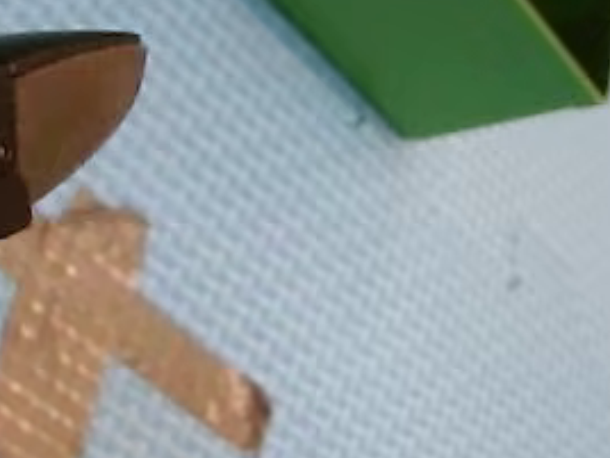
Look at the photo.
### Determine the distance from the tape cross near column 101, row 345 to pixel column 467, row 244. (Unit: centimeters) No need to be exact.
~11 centimeters.

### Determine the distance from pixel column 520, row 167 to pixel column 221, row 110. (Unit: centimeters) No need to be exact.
~10 centimeters.

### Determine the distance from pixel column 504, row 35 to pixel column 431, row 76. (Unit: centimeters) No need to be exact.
~2 centimeters.

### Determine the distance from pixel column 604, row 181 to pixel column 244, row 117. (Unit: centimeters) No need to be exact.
~13 centimeters.

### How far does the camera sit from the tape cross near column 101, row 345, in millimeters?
~259 millimeters.

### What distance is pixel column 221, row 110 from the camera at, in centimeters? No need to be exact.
~29 centimeters.

